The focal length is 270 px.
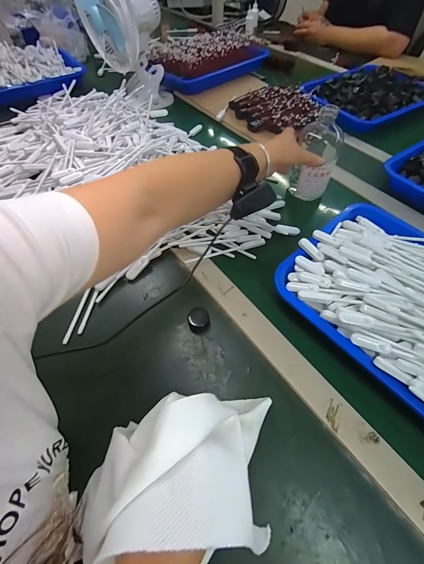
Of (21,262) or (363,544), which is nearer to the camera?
(21,262)

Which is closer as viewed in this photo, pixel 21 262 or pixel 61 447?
pixel 21 262

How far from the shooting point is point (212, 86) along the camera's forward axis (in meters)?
0.772

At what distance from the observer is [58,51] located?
85.2cm

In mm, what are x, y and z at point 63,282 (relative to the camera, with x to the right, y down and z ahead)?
(-120, -2, 230)

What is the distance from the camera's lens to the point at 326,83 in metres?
0.735

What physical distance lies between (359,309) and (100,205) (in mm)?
333

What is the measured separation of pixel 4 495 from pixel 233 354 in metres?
0.240

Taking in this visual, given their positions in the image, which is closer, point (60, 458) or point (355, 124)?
point (60, 458)

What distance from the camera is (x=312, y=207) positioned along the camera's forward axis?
1.852 ft

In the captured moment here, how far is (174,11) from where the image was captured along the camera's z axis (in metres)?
1.383

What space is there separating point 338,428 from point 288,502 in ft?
0.299

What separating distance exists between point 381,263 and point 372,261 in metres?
0.013

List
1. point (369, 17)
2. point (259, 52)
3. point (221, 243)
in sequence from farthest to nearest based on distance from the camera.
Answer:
point (369, 17)
point (259, 52)
point (221, 243)

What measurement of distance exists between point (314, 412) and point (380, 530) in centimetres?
10.7

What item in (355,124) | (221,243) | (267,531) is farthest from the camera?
(355,124)

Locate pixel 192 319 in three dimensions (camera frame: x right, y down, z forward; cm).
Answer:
(-2.6, 4.7, 39.1)

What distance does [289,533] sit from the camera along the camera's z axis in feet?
0.959

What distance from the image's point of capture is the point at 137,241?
0.993 feet

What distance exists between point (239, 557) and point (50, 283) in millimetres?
293

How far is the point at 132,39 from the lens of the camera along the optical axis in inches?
22.05

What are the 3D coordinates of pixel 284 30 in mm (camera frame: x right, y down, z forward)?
(351, -1225, 1166)

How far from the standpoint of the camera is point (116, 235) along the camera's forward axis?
0.934ft
